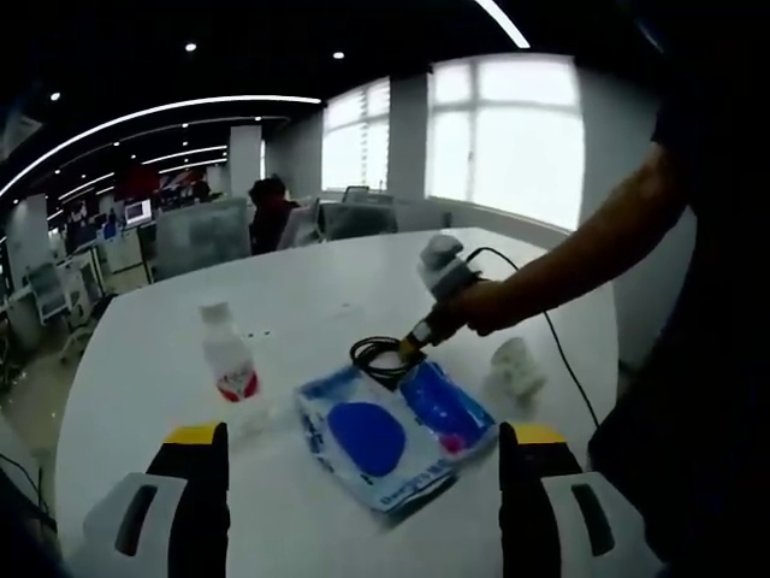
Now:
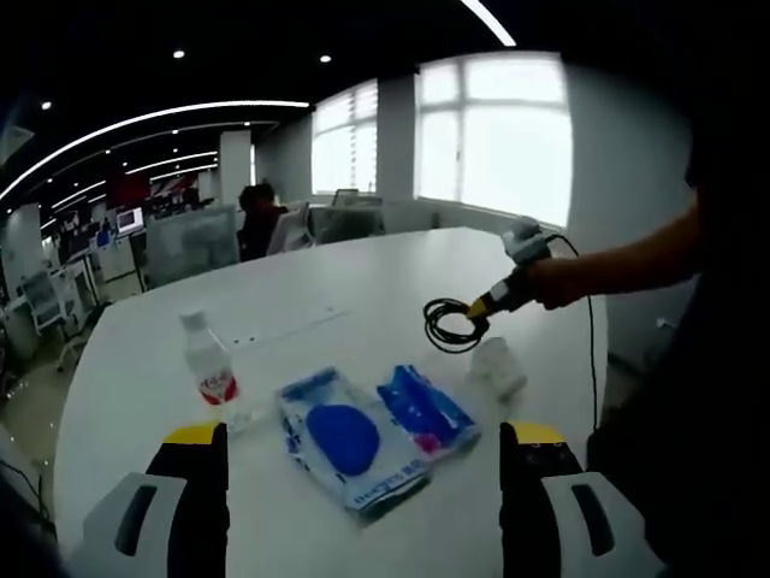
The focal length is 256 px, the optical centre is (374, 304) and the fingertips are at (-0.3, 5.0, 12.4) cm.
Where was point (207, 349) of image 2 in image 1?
[228, 342]
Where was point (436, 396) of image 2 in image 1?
[461, 395]
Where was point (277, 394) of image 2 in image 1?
[297, 391]
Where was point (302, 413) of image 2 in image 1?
[323, 411]
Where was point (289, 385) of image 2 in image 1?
[310, 382]
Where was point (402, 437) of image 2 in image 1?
[427, 437]
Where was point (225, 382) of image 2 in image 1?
[246, 377]
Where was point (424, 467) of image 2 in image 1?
[450, 466]
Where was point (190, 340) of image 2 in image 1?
[211, 332]
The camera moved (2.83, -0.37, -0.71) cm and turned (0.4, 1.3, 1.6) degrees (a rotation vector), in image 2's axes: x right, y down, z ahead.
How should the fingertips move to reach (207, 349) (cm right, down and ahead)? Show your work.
In image 1: (228, 342)
Lens distortion: too large to triangulate
Estimated depth: about 22.8 cm
Right of the camera: about -17.8 cm
Down from the camera: about 4.9 cm
Offset = (right, down, depth) - fingertips = (-17.8, 4.9, 22.8) - (-0.3, 5.0, 12.4) = (-17.5, -0.1, 10.4) cm
Between the fingers? no
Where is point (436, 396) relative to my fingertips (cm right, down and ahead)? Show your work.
In image 1: (461, 395)
Lens distortion: too large to triangulate
Estimated depth: about 29.8 cm
Right of the camera: about 7.7 cm
Down from the camera: about 11.6 cm
Offset = (right, down, depth) - fingertips = (7.7, 11.6, 29.8) - (-0.3, 5.0, 12.4) = (8.0, 6.6, 17.4) cm
Between the fingers? no
